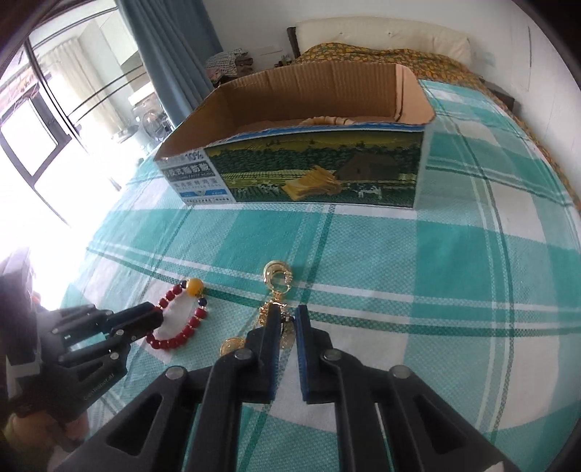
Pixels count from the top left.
Prompt: I'd like the distance from the camera to the surface at (369, 109).
Response: approximately 10.6 in

Prompt: How far from the camera would you say the surface at (408, 264) is?
Response: approximately 6.0 in

Prompt: Estimate depth: the surface at (126, 293).
Response: approximately 8.6 in

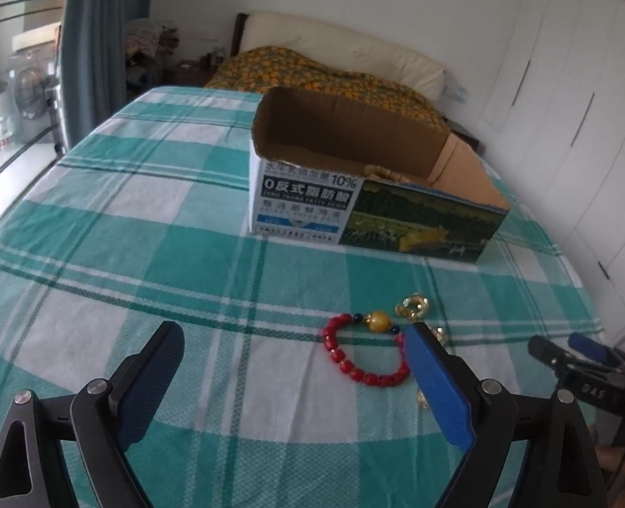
Prompt: I'd like the distance from the camera to the surface at (425, 68).
Response: approximately 75.6 in

Prompt: How far from the camera would you say the surface at (93, 128) is?
Response: approximately 47.3 in

Prompt: Estimate depth: the surface at (282, 357).
Response: approximately 7.6 in

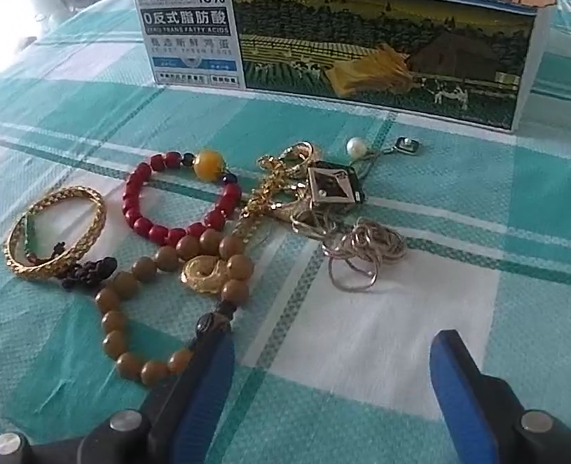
Prompt: I'd like the distance from the camera to the surface at (519, 84).
Response: approximately 8.4 in

Prompt: How far from the camera would you say the surface at (519, 422) is?
Response: approximately 2.8 in

Prompt: Estimate depth: the surface at (17, 291).
Response: approximately 7.5 in

